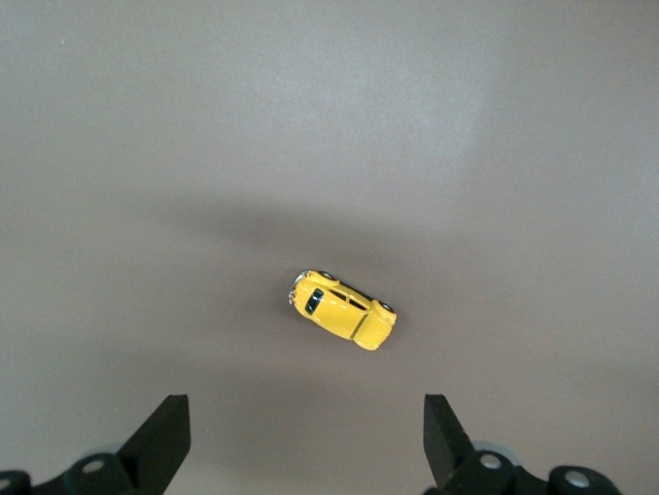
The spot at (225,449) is 0.0 cm above the table.
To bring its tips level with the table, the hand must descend 24.4 cm.
